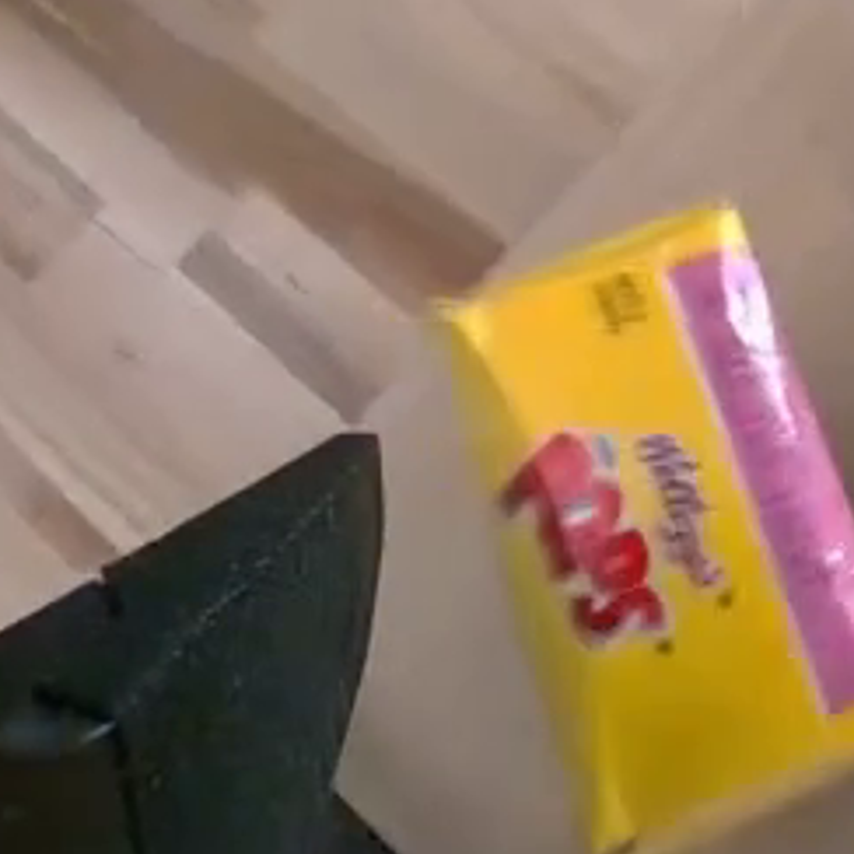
**Question:** how long the yellow cereal box at <722, 652> is? In meters, please.
**Answer:** 0.066 m

**Question:** Please work out how wide the yellow cereal box at <722, 652> is. In meters, please.
**Answer:** 0.040 m

